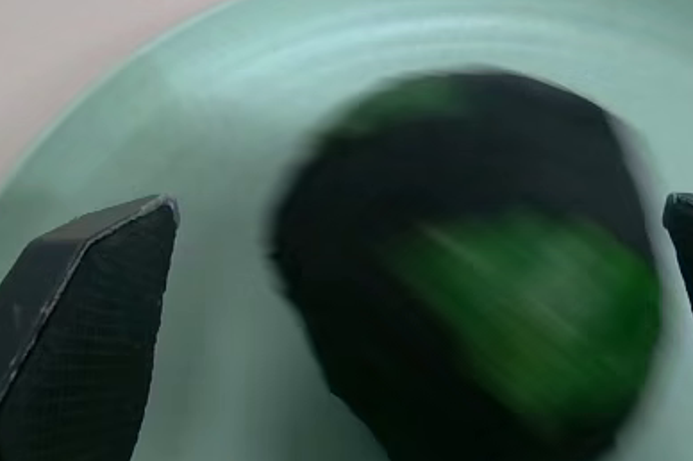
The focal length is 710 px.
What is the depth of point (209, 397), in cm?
11.9
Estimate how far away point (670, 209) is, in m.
0.100
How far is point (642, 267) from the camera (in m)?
0.088
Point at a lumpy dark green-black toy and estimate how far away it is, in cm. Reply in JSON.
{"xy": [463, 254], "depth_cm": 8.4}
